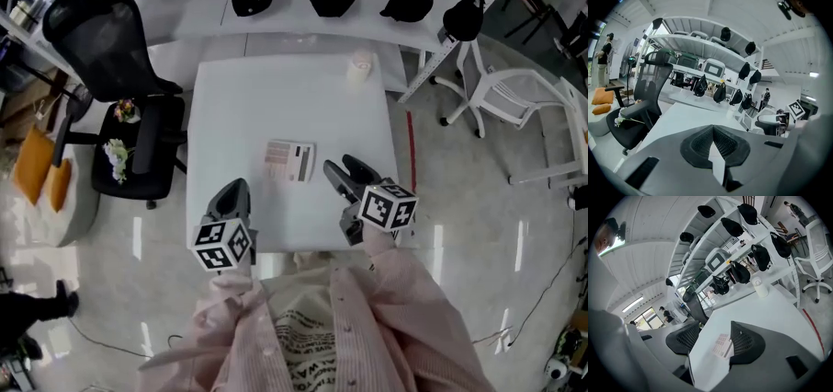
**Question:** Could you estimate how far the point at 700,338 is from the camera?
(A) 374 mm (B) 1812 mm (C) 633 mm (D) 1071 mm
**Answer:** A

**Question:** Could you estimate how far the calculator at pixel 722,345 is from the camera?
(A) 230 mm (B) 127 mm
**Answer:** A

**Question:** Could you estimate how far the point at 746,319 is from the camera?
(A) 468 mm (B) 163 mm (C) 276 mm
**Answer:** C

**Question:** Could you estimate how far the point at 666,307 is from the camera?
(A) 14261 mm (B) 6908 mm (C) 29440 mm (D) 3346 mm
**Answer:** D

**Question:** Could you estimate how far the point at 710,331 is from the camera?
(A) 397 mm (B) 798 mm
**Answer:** A

